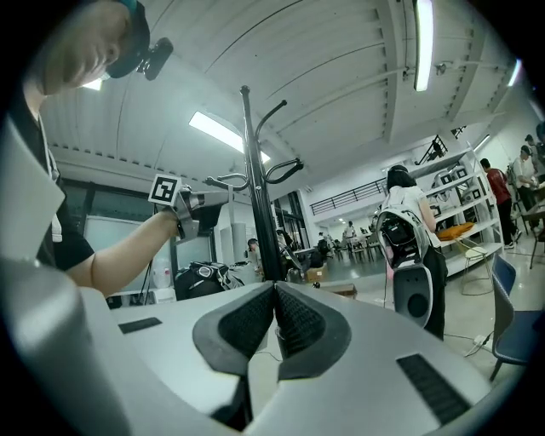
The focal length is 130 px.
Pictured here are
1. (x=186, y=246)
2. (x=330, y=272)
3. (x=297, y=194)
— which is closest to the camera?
(x=186, y=246)

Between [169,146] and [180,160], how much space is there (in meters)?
0.351

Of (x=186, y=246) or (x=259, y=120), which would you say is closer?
(x=259, y=120)

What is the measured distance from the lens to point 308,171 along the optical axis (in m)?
2.930

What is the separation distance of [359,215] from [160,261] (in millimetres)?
6229

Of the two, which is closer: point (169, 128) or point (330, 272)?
point (169, 128)

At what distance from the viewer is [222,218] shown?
9.661 feet

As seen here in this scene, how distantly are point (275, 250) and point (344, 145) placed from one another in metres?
2.807

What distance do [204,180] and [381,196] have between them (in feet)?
20.872

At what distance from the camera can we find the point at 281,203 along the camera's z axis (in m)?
4.884

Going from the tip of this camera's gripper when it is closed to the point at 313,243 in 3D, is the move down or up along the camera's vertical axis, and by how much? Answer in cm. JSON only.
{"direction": "down", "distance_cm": 93.8}

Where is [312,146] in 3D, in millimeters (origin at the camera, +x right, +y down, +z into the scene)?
(712, -1342, 2155)

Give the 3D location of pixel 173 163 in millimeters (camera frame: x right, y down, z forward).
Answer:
(-1750, -953, 1783)

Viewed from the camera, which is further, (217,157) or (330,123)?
(217,157)

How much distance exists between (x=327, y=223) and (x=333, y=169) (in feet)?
8.856

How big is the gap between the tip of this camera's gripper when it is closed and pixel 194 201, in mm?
247

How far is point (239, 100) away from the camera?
1146 mm

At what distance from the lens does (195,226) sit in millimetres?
266

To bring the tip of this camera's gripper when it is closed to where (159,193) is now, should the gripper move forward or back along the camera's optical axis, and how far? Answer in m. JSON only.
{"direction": "forward", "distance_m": 0.109}

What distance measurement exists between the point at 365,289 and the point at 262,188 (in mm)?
2684

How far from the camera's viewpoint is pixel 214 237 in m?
2.811

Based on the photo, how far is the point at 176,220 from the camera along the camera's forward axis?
24.4 centimetres

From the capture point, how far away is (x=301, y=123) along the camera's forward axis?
1654 mm

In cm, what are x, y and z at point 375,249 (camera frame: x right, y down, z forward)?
(315.5, 99.2, 333.8)

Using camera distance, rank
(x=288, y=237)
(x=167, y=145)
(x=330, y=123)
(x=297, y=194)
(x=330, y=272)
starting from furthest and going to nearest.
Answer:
(x=297, y=194) → (x=288, y=237) → (x=330, y=272) → (x=330, y=123) → (x=167, y=145)

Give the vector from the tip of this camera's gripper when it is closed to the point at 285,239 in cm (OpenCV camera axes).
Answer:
(36.7, 64.9, 400.8)

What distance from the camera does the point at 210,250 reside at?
8.985 ft
